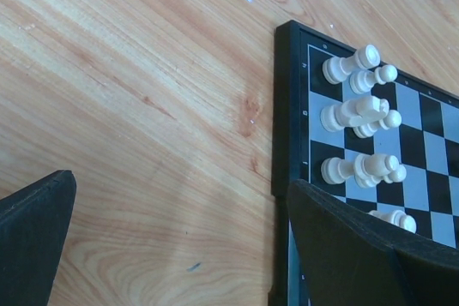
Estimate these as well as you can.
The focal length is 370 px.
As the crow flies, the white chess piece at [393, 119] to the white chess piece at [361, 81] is 34 millimetres.
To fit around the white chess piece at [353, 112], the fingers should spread 16 millimetres.
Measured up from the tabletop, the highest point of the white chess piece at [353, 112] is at 53 millimetres.
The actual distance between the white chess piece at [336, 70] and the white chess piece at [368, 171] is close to 69 millimetres.
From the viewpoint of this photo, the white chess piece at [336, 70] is 236 millimetres away.
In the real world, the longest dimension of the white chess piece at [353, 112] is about 39 millimetres.
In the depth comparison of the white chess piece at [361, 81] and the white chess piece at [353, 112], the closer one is the white chess piece at [353, 112].
